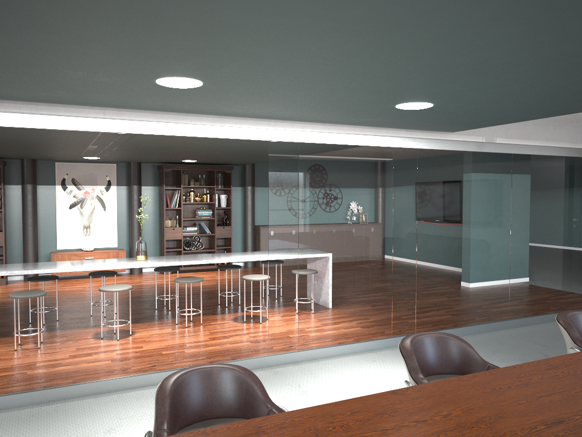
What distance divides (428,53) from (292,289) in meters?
2.58

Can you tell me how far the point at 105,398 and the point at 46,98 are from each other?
2069 millimetres

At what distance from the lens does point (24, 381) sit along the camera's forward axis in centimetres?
388

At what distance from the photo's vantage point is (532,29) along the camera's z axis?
6.05 ft

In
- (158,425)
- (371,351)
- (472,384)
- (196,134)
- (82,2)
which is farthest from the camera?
(371,351)

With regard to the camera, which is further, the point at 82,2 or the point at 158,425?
the point at 158,425

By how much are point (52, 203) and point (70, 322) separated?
378 cm

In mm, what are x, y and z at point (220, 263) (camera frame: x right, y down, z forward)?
(-1345, 866, 9657)

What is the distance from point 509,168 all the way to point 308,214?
245cm

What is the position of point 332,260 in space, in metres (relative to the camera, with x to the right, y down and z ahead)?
(0.37, 0.37, 4.45)

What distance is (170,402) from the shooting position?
1778mm

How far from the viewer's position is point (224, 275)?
9.02m

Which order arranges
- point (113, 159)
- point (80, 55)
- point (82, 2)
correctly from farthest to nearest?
point (113, 159)
point (80, 55)
point (82, 2)

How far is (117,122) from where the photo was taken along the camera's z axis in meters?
3.60

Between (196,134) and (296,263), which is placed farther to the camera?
(296,263)

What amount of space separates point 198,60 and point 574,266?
5.35 meters

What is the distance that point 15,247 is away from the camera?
8.52 meters

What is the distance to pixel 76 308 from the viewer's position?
6410 mm

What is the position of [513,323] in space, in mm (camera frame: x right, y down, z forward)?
(2404, 1133, 5445)

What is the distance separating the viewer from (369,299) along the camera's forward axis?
15.2 feet

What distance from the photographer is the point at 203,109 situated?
355cm

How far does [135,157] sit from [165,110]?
15.2 ft

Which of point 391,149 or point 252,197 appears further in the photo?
point 252,197
